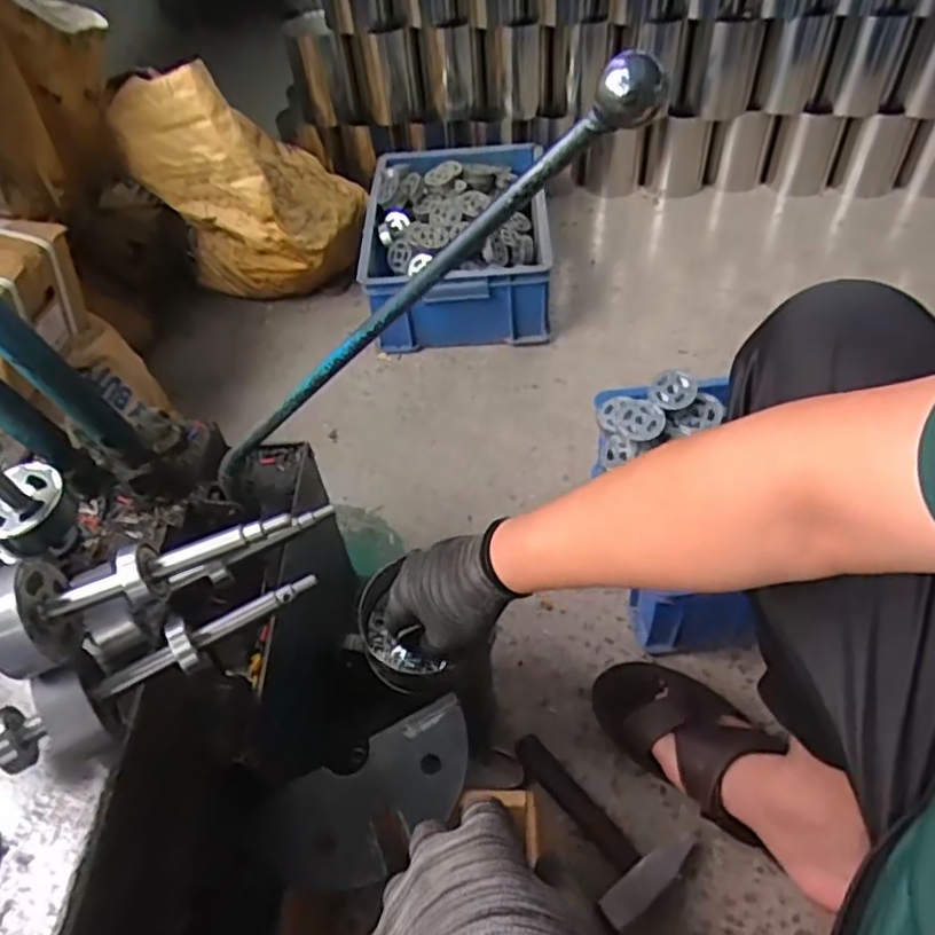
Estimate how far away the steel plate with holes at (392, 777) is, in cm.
57.5
